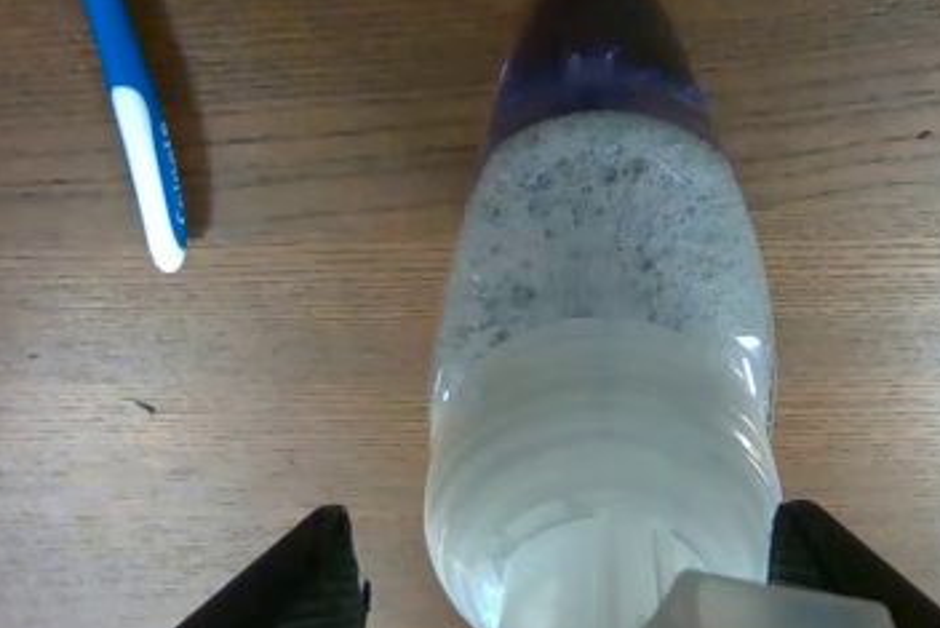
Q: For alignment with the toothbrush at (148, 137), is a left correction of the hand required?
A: Yes
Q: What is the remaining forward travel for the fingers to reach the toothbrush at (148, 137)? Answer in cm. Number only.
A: 11.8
